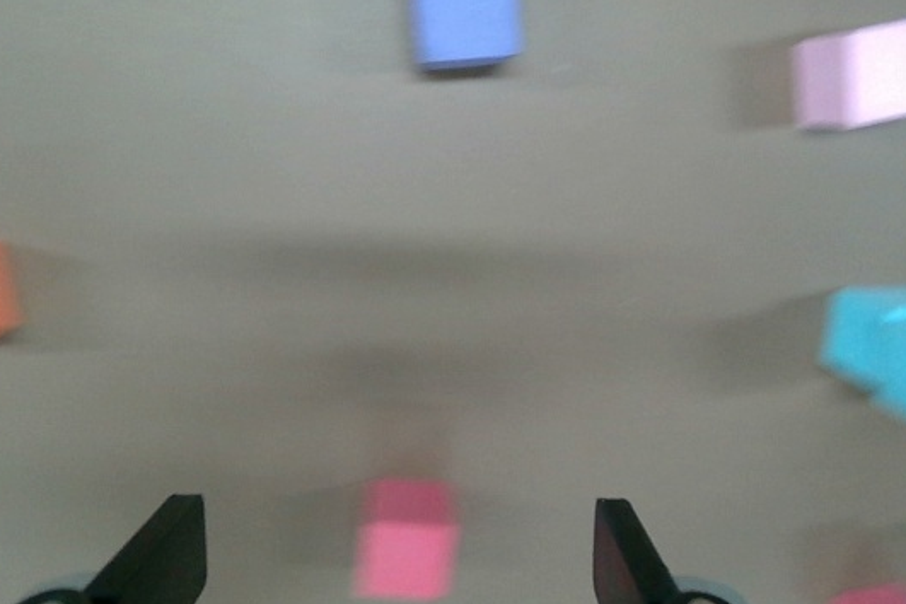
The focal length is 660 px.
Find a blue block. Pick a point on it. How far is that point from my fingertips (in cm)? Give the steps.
Where the fingertips would meet: pixel (402, 513), depth ≈ 16.4 cm
Blue block: pixel (466, 21), depth ≈ 39.3 cm
Ahead = object depth − fingertip depth = 39.3 − 16.4 = 22.9 cm
Right of the fingertips ≈ 2.4 cm
Down from the fingertips ≈ -20.6 cm
Straight-line distance = √(ahead² + right² + down²) = √(22.9² + 2.4² + (-20.6)²) = 30.9 cm
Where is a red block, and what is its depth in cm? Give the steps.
Pixel: (410, 529)
Edge pixels: (403, 598), (412, 479)
Size in pixels = √((412 − 403)² + (598 − 479)²) = 119 px
Real size ≈ 8.4 cm
Distance from the camera = focal length × real size ÷ size in pixels = 660 × 8.4 ÷ 119 = 46.6 cm
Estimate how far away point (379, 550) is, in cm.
46.3
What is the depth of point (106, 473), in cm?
49.9
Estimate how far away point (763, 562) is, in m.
0.562
